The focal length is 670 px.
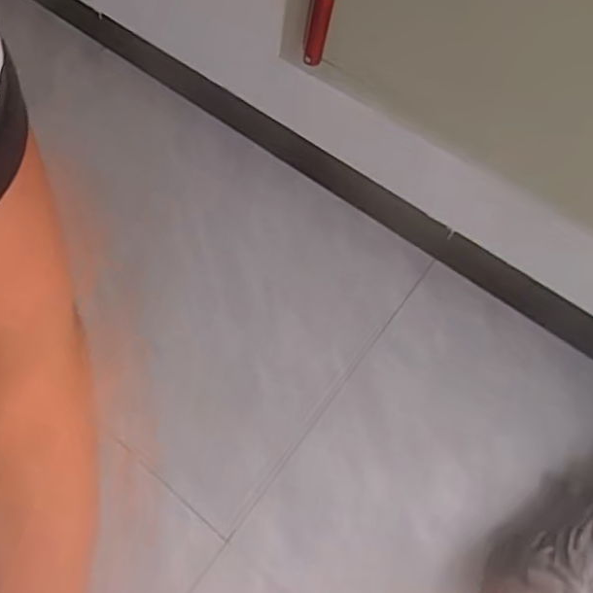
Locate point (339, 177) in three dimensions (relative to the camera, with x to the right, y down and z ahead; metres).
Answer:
(0.074, -0.214, 1.184)

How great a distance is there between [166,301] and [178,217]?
0.179 m

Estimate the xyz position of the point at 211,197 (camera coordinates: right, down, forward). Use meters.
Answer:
(-0.163, -0.189, 1.246)

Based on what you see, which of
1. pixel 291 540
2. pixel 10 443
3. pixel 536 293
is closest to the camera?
pixel 10 443

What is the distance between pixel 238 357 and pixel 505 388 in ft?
1.352

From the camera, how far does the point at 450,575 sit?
1.011 metres

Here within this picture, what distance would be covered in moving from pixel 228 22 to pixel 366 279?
0.494 meters

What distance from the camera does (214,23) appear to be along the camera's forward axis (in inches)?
43.13

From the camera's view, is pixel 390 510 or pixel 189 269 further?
pixel 189 269

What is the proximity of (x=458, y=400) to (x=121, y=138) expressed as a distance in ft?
2.542

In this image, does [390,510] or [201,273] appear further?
[201,273]

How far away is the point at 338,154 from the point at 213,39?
30.2cm

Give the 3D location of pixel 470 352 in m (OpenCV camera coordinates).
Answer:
(0.267, 0.080, 1.122)

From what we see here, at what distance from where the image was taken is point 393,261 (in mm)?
1180

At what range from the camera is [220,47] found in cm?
112.8

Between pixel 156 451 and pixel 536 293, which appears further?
pixel 536 293

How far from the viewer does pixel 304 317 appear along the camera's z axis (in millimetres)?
1142

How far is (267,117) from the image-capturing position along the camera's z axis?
1187 mm

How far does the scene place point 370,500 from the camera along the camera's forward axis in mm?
1039

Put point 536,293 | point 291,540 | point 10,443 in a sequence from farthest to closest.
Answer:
point 536,293, point 291,540, point 10,443

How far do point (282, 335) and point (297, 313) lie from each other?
47 millimetres

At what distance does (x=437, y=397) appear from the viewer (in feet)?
3.607

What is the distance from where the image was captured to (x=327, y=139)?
113.7cm
